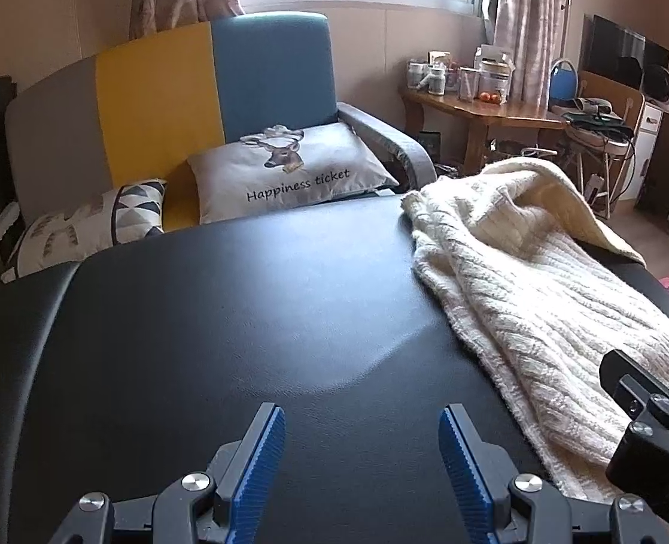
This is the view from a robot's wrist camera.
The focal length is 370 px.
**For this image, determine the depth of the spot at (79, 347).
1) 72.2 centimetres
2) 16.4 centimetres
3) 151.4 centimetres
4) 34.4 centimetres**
4

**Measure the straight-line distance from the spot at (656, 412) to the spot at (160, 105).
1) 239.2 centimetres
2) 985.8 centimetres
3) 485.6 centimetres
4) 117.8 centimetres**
4

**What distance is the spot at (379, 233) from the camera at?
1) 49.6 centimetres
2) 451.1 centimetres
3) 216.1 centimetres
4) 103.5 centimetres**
1

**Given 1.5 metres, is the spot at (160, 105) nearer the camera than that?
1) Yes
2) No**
1

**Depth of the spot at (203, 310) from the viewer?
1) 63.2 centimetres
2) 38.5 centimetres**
2

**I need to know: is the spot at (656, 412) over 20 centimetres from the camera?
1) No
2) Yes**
1

